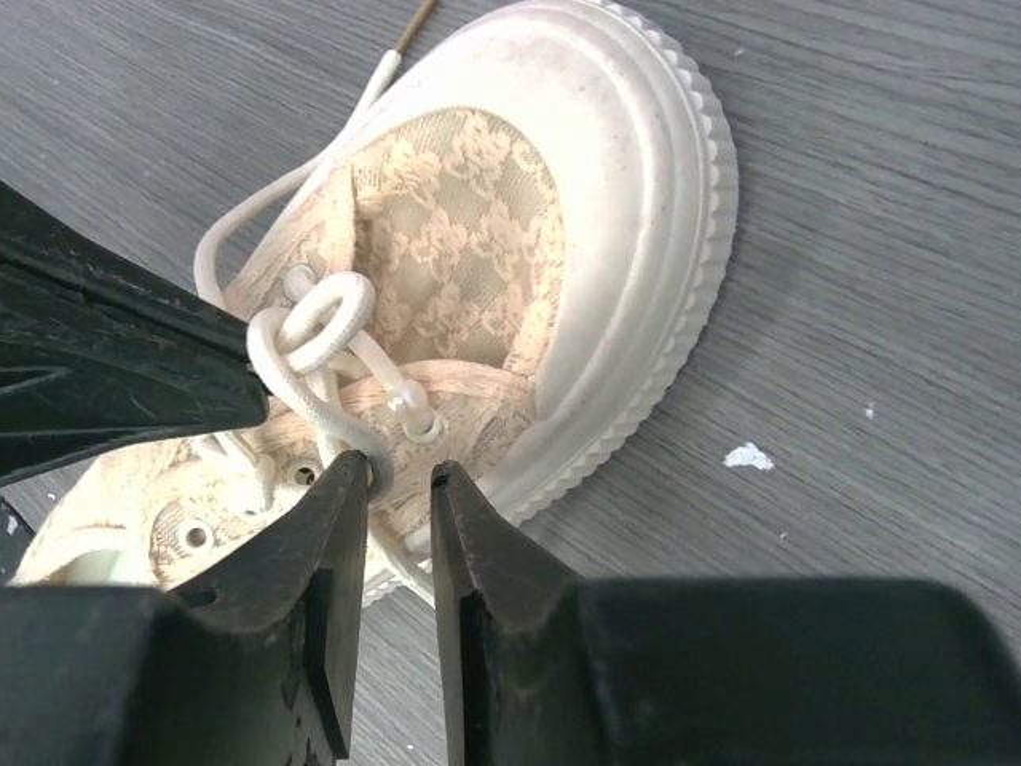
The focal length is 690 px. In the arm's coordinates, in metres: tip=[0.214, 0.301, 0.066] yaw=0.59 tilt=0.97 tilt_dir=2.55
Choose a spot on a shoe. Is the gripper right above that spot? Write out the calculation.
Shoe: at (473, 288)
Where the gripper would land: (398, 475)
Error right in the picture ≈ 0.010 m
Error up in the picture ≈ 0.042 m
Picture right, in the arm's axes = (cos(yaw), sin(yaw)) = (cos(0.59), sin(0.59)) = (0.831, 0.556)
Picture up, in the arm's axes = (-sin(yaw), cos(yaw)) = (-0.556, 0.831)
Move = error right * picture right + error up * picture up = 0.010 * (0.831, 0.556) + 0.042 * (-0.556, 0.831) = (-0.015, 0.040) m
Target = tip + move = (0.214, 0.301) + (-0.015, 0.040) = (0.199, 0.341) m
Length of the move = sqrt((-0.015)^2 + 0.040^2) = 0.043 m
Lined up (within 0.02 m)? 0.043 >= 0.02, so no
